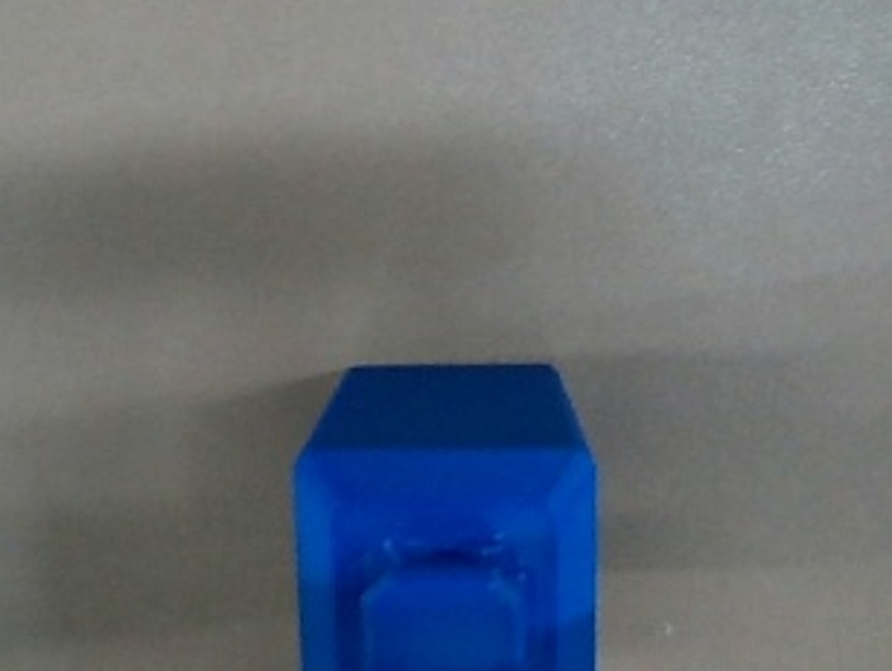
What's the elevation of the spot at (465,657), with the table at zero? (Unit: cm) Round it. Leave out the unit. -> 8
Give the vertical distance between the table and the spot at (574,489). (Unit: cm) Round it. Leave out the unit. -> 7
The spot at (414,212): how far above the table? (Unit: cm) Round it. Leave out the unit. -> 0
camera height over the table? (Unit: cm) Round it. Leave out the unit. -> 24
